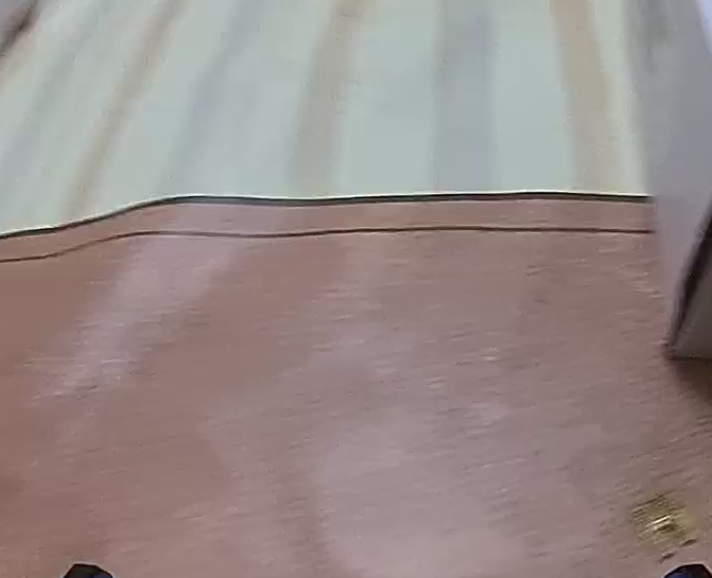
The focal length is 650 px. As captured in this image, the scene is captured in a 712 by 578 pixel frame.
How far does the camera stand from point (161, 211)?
0.192 meters

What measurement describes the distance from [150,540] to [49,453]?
4.1 cm

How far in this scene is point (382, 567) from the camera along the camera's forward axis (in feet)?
0.414

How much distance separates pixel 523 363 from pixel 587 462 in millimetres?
27

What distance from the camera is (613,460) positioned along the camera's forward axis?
0.128 m

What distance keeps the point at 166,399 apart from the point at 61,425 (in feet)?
0.109

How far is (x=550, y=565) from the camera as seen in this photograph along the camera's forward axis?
119mm

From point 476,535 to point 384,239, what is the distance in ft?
0.258

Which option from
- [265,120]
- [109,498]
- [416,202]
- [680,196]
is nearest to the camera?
[680,196]

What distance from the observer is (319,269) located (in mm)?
168

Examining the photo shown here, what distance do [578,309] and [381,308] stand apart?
0.156 ft

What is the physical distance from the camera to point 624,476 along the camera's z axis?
0.125 m

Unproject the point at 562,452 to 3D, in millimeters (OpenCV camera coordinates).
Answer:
(44, 34, 131)

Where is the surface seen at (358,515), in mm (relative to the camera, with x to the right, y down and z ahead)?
(0, 48, 133)

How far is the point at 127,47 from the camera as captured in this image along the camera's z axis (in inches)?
9.82

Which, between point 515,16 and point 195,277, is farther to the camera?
point 515,16

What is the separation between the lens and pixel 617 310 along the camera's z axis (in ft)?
0.478

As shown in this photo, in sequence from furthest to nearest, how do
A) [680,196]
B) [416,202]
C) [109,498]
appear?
[416,202] > [109,498] > [680,196]

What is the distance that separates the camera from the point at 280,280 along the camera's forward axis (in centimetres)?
16.9

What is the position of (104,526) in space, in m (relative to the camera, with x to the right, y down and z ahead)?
(-0.062, 0.056, 0.143)

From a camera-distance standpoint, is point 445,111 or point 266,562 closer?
point 266,562

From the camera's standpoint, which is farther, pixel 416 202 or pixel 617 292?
pixel 416 202

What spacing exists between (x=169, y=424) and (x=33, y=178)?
12.3cm
